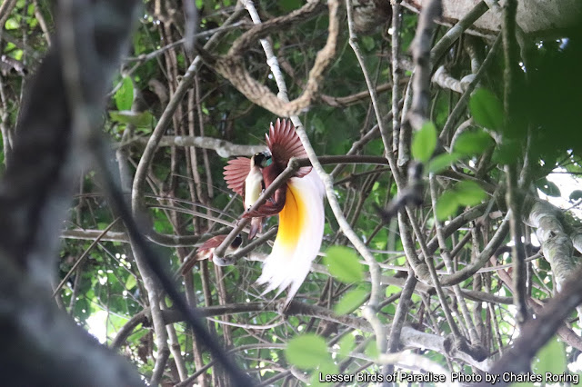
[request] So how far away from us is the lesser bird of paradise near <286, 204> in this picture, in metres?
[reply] 2.13 m.
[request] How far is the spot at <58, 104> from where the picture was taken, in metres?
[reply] 1.08 m, roughly.
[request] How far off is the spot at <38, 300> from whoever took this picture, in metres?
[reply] Maybe 1.06 m.
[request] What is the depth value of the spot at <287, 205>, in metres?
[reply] 2.13 m from the camera.
